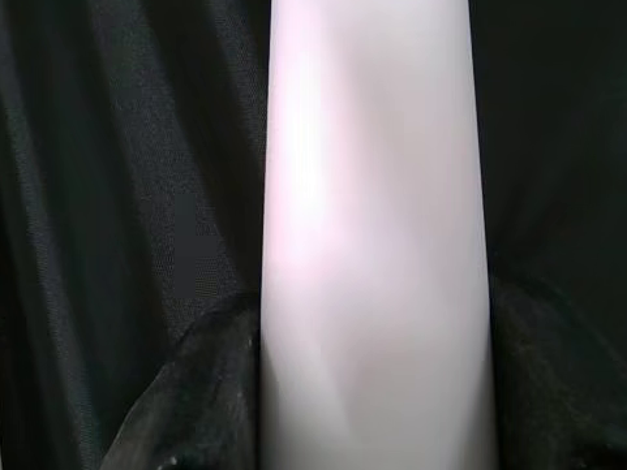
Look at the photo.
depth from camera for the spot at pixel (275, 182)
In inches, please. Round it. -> ~3 in
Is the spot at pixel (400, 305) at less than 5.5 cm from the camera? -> Nope
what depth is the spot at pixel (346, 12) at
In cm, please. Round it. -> ~8 cm
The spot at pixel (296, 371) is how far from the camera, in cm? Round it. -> ~7 cm
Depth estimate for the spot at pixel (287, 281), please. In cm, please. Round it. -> ~8 cm
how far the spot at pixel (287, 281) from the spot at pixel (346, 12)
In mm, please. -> ~40 mm
